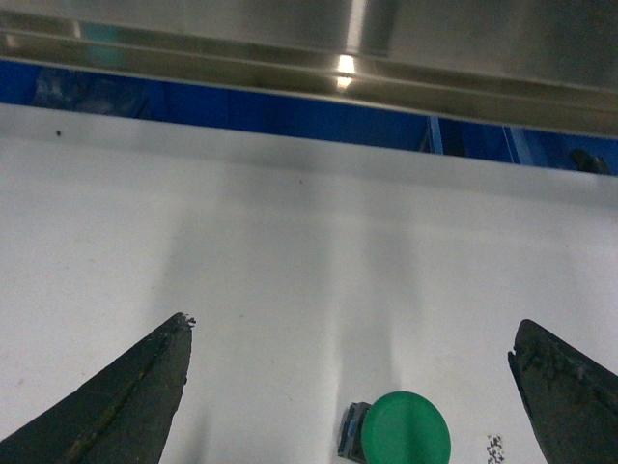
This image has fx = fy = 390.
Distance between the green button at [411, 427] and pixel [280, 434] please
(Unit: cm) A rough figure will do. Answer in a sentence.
As the crow flies, the green button at [411, 427] to pixel [280, 434] is 9 cm.
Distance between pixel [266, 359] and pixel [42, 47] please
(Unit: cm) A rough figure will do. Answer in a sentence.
As the crow flies, pixel [266, 359] to pixel [42, 47] is 25 cm.
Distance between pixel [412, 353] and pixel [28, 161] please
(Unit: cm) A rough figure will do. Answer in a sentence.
As the crow flies, pixel [412, 353] to pixel [28, 161] is 34 cm.
